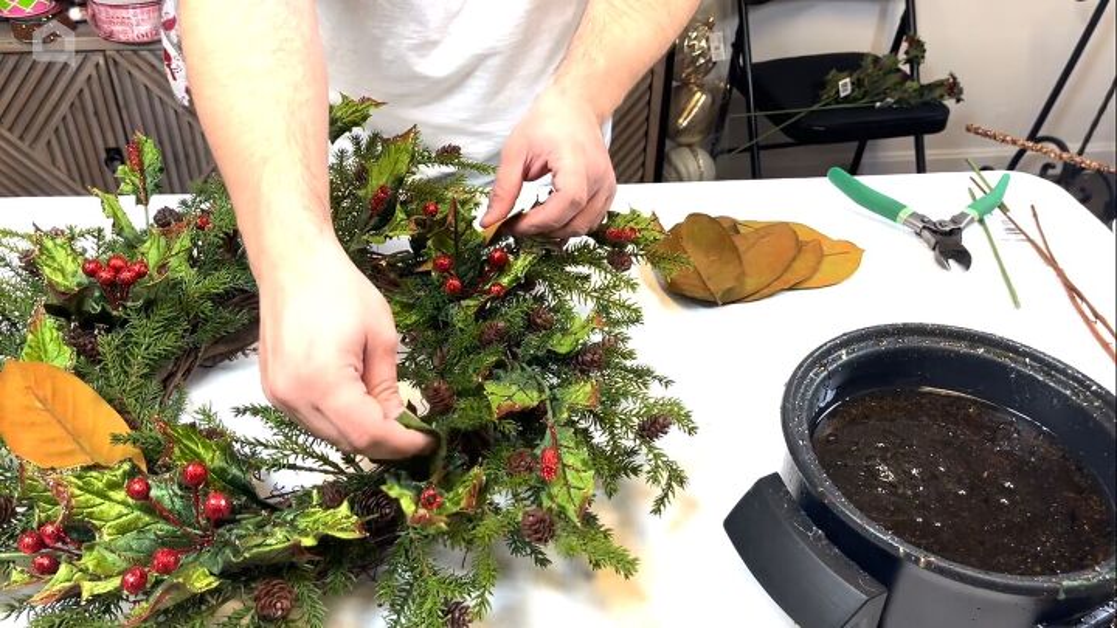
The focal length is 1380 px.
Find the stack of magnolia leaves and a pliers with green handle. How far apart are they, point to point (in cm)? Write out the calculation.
Stack of magnolia leaves: at (754, 258), depth ≈ 114.0 cm
Pliers with green handle: at (919, 222), depth ≈ 120.1 cm
Offset in the image plane ≈ 15.6 cm
Depth offset = 120.1 - 114.0 = 6.1 cm
Distance = √(offset in the image plane² + depth offset²) = √(15.6² + 6.1²) = 16.8 cm
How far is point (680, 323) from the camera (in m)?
1.115
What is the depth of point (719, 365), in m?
1.075
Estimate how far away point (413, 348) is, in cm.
98.2
